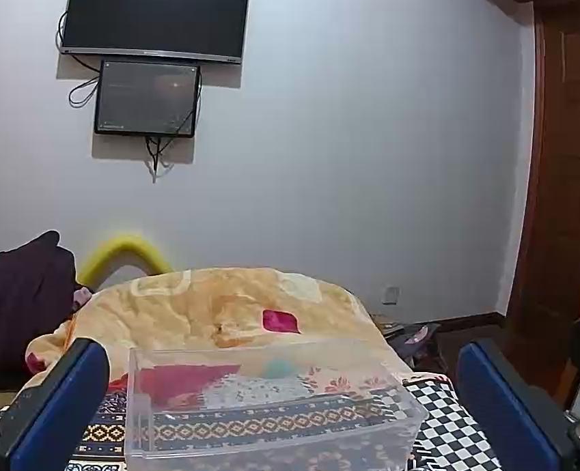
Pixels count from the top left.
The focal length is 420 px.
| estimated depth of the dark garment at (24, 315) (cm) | 78 |
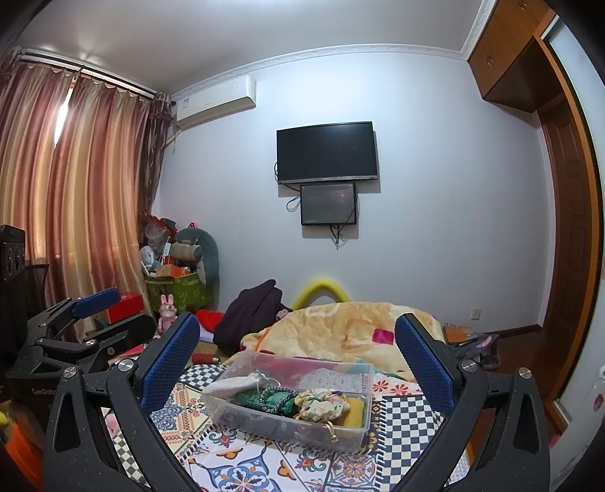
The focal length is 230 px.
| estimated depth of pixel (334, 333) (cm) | 87 |
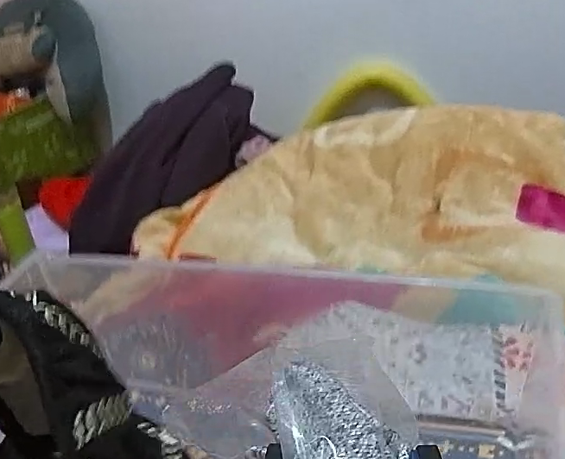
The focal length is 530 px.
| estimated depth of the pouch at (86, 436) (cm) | 14 |
